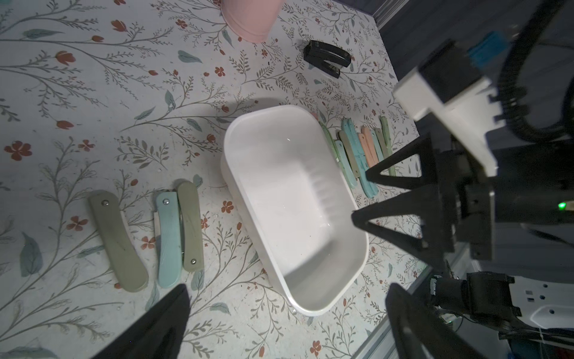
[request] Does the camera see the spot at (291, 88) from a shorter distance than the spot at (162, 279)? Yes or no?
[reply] No.
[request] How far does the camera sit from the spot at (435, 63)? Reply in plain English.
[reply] 13.6 centimeters.
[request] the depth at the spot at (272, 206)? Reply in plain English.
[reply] The spot at (272, 206) sits about 30.8 centimeters away.
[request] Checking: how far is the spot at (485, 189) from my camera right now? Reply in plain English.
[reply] Close to 15.0 centimeters.
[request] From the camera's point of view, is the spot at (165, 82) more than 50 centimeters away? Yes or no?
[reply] No.
